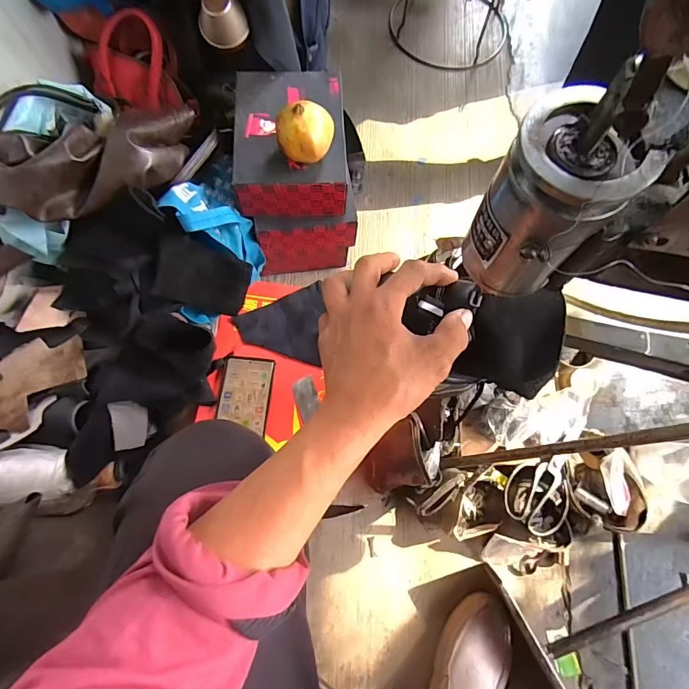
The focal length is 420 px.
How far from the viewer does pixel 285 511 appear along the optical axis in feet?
0.84

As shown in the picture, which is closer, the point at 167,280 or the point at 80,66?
the point at 167,280

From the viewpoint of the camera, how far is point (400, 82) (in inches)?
37.16

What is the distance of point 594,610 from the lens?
667 mm

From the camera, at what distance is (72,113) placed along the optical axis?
0.64 meters

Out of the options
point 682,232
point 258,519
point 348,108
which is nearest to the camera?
point 682,232

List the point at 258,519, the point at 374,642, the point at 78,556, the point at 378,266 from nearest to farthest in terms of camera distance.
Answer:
the point at 258,519
the point at 378,266
the point at 78,556
the point at 374,642

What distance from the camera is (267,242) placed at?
27.78 inches

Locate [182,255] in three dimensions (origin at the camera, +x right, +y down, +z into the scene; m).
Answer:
(-0.228, -0.125, 0.589)

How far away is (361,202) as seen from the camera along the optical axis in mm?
867

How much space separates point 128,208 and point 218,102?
397mm

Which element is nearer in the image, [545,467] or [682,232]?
[682,232]

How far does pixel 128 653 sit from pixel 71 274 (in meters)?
0.54

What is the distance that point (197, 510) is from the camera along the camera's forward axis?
0.894 ft

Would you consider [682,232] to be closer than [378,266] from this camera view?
Yes

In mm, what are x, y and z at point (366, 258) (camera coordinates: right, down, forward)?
(18, -69, 336)

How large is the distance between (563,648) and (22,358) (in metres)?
0.88

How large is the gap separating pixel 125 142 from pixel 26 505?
0.45m

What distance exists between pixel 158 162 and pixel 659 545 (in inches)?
38.87

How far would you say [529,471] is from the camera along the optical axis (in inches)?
25.77

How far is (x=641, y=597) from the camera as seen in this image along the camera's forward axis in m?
0.67

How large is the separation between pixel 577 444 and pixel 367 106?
2.653ft

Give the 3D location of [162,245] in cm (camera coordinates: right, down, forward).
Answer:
(-25.1, -13.7, 57.7)
